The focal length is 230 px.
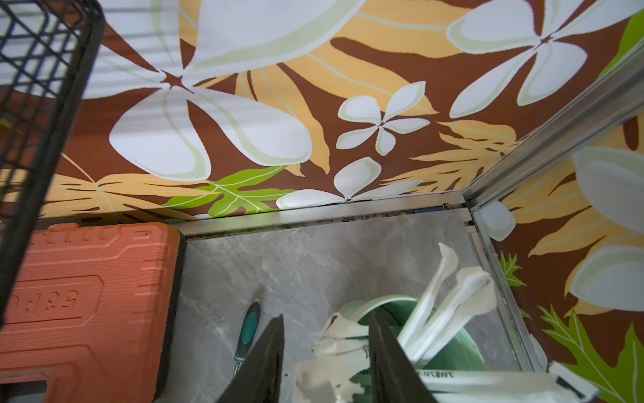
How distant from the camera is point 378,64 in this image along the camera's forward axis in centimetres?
16.8

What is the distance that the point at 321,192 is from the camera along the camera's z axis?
13.42 inches

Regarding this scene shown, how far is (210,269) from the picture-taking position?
1.041 ft

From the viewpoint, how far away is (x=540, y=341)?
32.2cm

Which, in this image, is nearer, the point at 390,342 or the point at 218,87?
the point at 390,342

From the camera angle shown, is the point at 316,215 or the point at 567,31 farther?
the point at 316,215

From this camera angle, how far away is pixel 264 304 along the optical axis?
0.992 feet

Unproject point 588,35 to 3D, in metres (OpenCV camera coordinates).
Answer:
(0.201, -0.116, 0.169)

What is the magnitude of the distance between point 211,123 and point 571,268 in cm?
43.2

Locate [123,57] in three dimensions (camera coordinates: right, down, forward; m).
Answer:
(-0.124, -0.084, 0.142)

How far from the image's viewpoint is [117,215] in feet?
1.062

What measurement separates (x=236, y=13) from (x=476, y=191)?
1.316 feet

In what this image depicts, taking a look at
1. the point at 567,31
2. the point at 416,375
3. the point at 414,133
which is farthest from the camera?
the point at 414,133

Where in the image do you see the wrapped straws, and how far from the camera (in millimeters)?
[449, 300], 134 millimeters

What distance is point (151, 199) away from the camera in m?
0.296

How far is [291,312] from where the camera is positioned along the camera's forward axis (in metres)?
0.299

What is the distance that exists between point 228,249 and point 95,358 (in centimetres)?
16.1

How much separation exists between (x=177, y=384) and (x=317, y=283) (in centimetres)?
19.7
